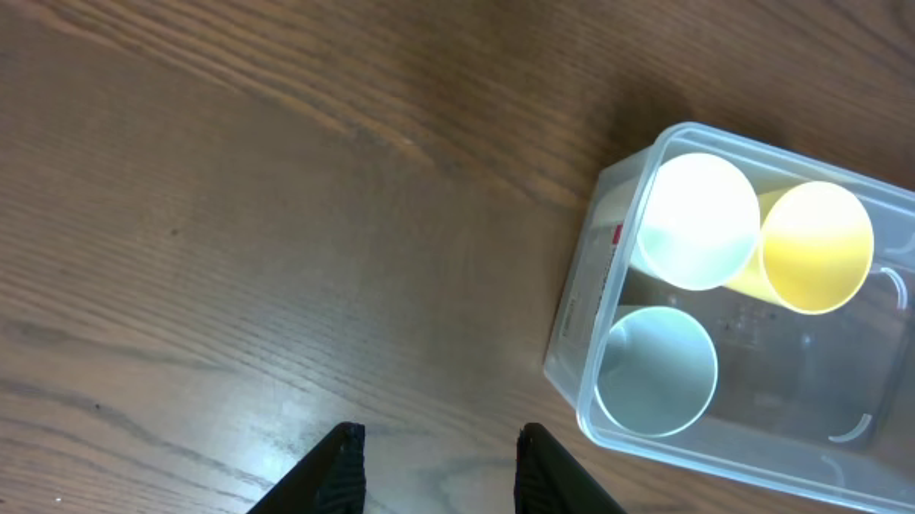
fingers to the white cup at (660, 364) how far
Answer in cm. Roughly is fine. Number only.
28

Left/right offset of the yellow cup at (804, 272) with respect to the end effector (cm)? Roughly is fine. Number only. Use signs: + is right.
22

